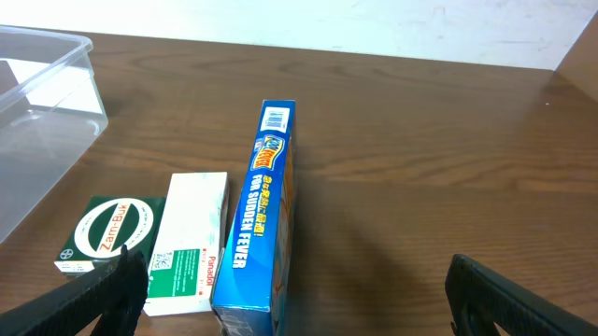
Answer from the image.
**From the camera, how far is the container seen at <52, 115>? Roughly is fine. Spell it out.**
Twenty-eight centimetres

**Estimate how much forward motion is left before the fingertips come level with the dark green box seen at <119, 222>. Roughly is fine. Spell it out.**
Thirteen centimetres

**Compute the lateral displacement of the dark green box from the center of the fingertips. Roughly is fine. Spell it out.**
Left fourteen centimetres

